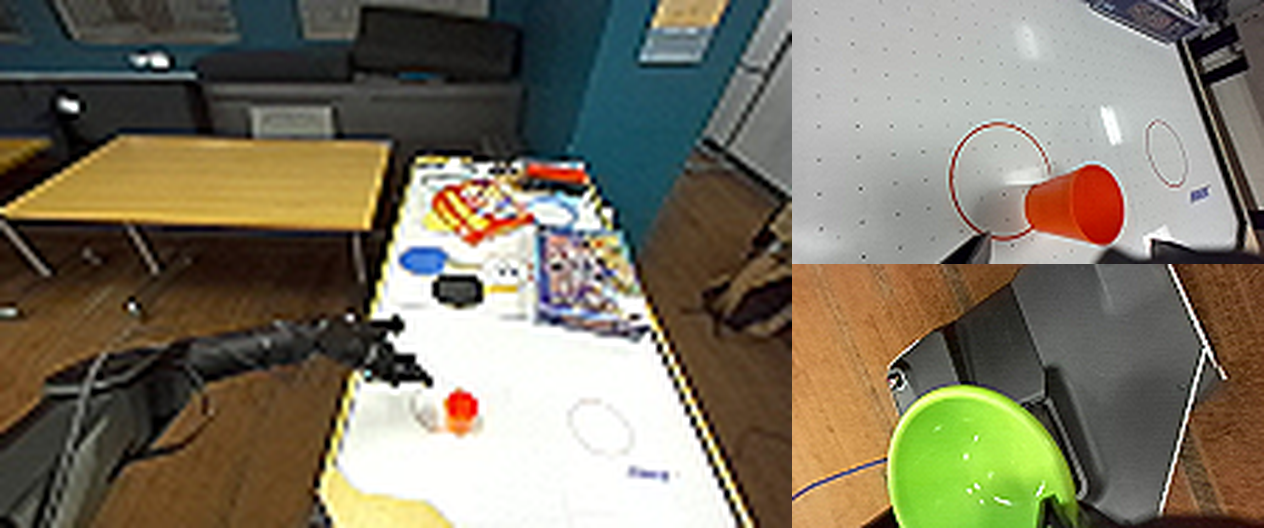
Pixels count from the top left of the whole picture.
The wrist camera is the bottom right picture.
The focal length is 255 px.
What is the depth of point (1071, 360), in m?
0.42
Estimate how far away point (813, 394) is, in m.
1.36
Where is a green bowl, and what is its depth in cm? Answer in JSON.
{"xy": [976, 453], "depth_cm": 15.9}
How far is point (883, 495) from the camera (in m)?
1.25
